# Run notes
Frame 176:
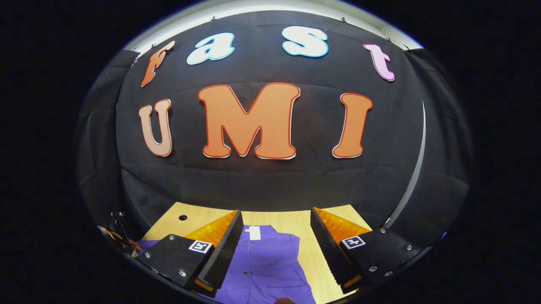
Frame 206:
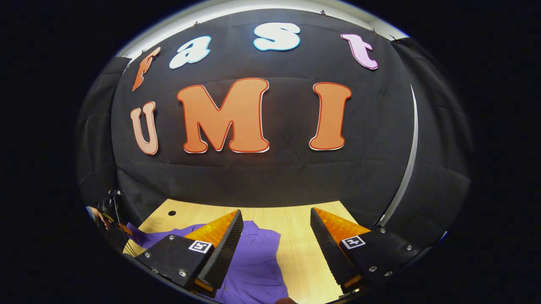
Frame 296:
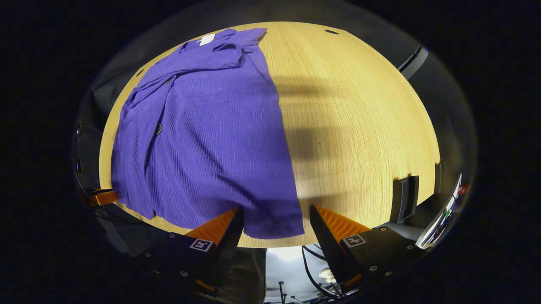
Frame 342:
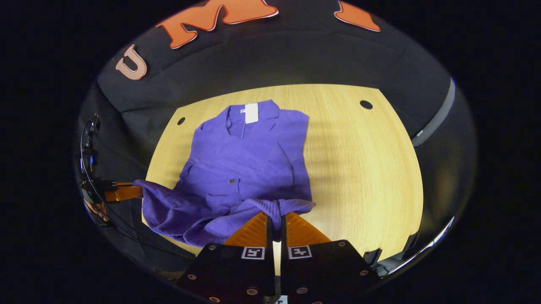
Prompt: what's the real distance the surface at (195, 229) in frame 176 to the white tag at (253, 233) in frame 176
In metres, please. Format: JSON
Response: {"result_m": 0.294}

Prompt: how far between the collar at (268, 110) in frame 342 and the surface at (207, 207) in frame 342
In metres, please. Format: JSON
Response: {"result_m": 0.395}

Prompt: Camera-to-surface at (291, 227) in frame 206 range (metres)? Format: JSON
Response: {"result_m": 0.545}

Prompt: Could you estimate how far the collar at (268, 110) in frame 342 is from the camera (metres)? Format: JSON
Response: {"result_m": 0.453}

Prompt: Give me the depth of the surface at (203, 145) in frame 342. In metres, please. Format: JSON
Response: {"result_m": 0.422}

